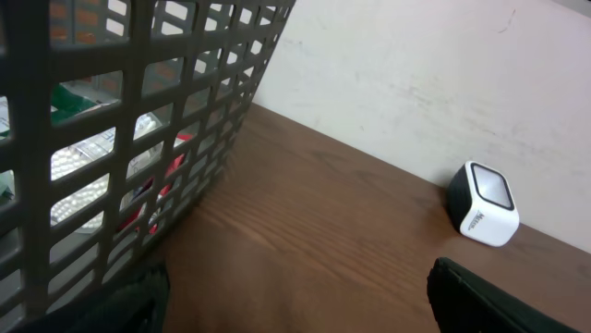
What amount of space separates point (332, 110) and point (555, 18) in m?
0.382

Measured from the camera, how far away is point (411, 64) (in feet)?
1.768

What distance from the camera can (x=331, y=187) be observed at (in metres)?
0.468

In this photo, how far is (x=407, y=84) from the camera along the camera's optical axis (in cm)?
55.5

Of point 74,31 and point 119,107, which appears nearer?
point 119,107

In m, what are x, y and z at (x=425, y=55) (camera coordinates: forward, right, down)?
(0.528, 0.225, -0.197)

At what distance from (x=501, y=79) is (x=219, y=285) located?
0.559 metres

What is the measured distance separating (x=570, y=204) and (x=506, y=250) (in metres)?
0.211

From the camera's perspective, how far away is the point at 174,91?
0.140 meters

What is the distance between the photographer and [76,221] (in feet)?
0.398

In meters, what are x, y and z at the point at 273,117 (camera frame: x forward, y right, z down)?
(0.608, -0.049, -0.100)

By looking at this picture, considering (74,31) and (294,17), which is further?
(294,17)

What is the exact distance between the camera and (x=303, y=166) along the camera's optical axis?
1.604ft

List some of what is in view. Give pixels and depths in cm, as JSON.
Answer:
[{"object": "basket wall", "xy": [139, 110], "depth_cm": 12.2}]

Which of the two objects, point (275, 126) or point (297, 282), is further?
point (275, 126)

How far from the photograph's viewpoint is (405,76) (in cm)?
54.9

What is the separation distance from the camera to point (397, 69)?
0.548m

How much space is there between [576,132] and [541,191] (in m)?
0.126
